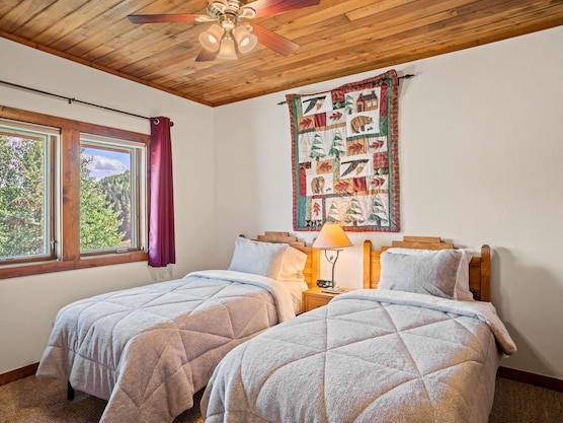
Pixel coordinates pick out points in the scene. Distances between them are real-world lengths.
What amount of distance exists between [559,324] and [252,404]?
91.4 inches

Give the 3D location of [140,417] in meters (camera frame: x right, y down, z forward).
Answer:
(-0.71, 1.03, 1.80)

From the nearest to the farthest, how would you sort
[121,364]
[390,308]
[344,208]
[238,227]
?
[121,364], [390,308], [344,208], [238,227]

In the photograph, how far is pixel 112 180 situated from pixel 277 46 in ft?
6.96

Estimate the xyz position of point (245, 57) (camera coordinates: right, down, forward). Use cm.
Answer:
(-30, -129, 302)

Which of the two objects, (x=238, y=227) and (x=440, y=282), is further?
(x=238, y=227)

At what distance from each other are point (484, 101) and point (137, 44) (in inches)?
106

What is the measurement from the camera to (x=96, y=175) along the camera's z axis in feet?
10.7

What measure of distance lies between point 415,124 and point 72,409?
3257mm

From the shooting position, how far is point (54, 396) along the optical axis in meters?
2.39

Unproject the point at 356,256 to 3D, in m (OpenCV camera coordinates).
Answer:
(0.69, 0.41, 3.35)

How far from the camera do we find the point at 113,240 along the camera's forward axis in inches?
134

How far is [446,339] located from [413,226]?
4.73ft

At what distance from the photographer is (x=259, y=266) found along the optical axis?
130 inches

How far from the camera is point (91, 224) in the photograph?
3201 millimetres

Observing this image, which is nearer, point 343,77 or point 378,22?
point 378,22

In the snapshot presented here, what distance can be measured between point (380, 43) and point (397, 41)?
0.13 metres

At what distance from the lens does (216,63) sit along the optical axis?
3130 mm

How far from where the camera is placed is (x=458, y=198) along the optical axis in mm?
2923

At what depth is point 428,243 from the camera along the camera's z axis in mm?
2995

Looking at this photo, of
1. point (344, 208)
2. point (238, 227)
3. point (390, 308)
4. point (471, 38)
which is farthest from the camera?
point (238, 227)

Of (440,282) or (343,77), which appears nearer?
(440,282)

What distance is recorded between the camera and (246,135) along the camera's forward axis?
407cm
